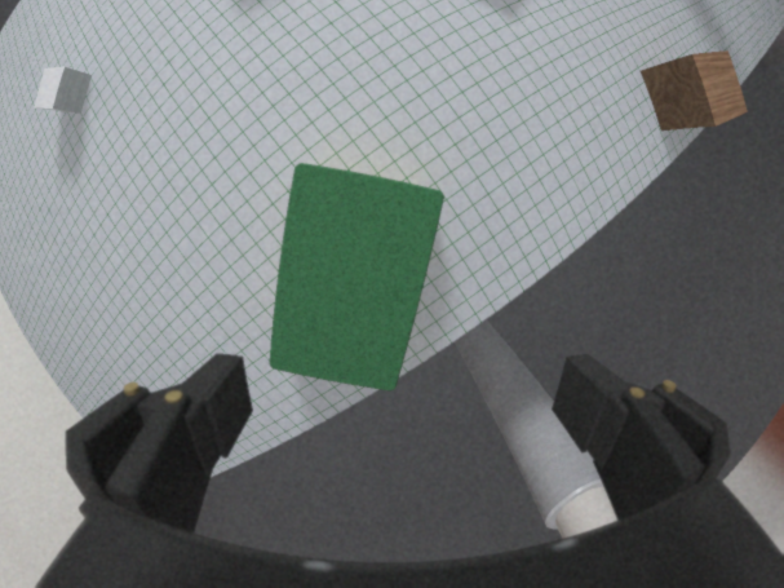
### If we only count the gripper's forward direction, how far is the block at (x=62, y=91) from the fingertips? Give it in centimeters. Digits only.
6.5

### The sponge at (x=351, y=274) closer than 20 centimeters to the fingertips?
yep

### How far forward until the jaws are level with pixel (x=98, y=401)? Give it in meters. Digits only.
0.094

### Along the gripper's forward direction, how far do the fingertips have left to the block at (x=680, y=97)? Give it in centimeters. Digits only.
7.6

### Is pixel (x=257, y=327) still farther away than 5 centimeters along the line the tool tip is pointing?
yep

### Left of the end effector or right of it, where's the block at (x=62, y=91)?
left

